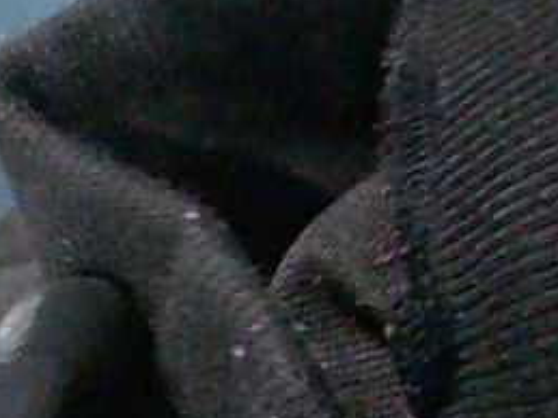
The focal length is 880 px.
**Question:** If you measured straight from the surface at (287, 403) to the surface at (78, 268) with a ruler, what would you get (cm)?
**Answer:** 3cm

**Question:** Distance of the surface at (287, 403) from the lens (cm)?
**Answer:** 7cm

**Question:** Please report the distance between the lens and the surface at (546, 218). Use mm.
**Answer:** 68mm

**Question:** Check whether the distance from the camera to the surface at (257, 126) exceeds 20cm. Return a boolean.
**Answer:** false

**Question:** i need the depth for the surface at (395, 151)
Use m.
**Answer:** 0.08m

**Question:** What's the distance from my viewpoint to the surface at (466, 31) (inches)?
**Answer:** 3in

